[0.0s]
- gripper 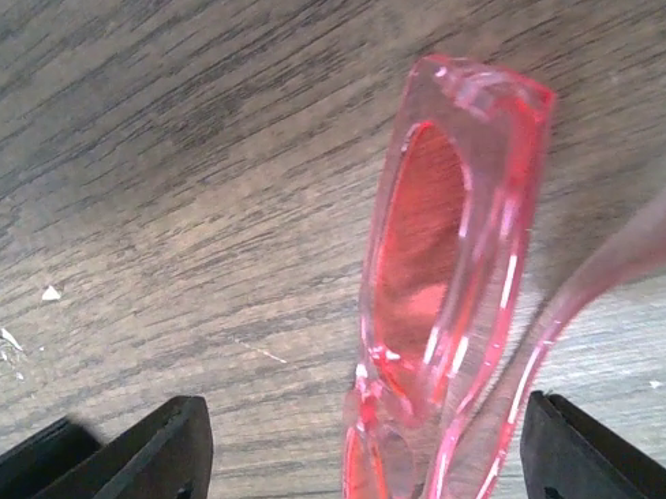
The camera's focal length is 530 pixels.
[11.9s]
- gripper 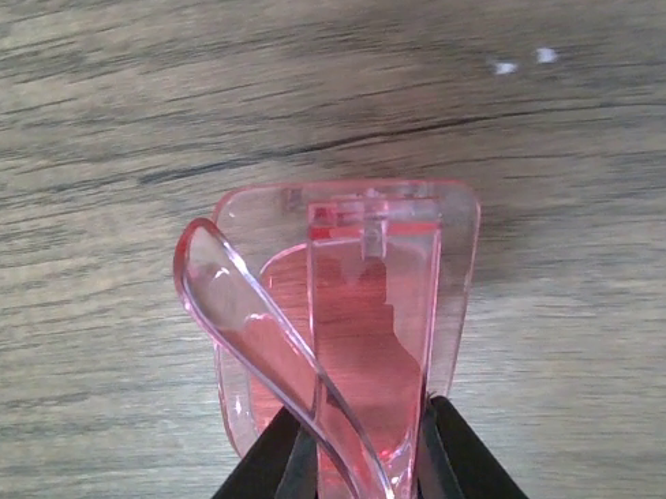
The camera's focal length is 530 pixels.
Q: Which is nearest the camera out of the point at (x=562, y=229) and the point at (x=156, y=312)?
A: The point at (x=562, y=229) is closer.
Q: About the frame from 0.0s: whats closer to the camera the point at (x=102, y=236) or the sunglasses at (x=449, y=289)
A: The nearer one is the sunglasses at (x=449, y=289).
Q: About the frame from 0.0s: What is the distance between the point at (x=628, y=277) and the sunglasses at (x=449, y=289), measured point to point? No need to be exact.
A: Just about 0.04 metres.
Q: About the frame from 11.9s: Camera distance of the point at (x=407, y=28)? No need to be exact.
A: 0.10 metres.
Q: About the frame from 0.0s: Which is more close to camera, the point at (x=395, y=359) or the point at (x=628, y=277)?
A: The point at (x=628, y=277) sits closer.
